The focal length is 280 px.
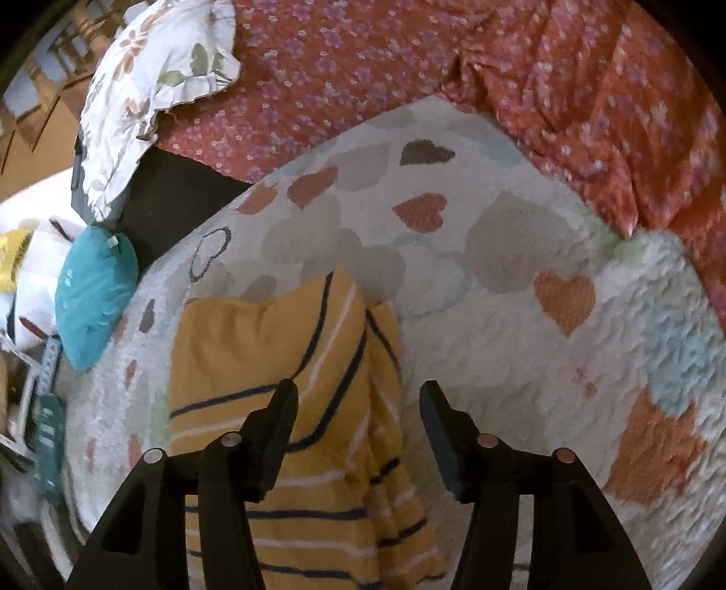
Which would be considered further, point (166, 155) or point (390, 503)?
point (166, 155)

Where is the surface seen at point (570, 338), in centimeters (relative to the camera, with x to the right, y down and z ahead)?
(15.1, 2.0, 15.7)

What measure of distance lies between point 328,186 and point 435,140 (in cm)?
16.6

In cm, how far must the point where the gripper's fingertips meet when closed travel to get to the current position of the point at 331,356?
4.4

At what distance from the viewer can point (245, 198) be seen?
0.465 meters

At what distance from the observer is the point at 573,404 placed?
13.5 cm

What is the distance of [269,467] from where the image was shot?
74 millimetres

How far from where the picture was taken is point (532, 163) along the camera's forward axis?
0.803 feet

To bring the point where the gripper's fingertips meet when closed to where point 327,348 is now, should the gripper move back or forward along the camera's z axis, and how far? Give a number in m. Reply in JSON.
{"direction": "forward", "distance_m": 0.043}

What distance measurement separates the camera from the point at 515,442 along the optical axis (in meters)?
0.143

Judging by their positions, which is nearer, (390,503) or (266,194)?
(390,503)

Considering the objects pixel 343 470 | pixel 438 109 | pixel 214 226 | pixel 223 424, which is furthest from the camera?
pixel 214 226

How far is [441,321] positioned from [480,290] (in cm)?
4.1

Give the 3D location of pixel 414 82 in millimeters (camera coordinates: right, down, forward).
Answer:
(100, -405, 365)

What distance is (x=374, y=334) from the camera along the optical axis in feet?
0.677

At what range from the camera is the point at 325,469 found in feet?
0.420

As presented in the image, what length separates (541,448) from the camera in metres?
0.133

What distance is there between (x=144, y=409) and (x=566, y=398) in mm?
498

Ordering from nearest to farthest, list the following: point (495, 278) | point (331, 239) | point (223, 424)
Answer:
point (223, 424), point (495, 278), point (331, 239)

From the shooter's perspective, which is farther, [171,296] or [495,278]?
[171,296]

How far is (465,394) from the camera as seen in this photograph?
0.177m

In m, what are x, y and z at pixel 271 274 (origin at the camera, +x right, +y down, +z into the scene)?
(-0.103, -0.043, 0.317)

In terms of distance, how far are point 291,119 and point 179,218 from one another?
33.6 cm

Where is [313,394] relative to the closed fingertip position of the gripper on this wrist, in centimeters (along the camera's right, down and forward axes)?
(-2.6, 1.1, 2.3)

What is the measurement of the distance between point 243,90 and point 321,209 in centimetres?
29.0

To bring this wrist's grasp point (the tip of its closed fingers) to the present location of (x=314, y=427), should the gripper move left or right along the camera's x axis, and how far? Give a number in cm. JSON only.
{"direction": "left", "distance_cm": 2.5}

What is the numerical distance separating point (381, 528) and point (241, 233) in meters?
0.417
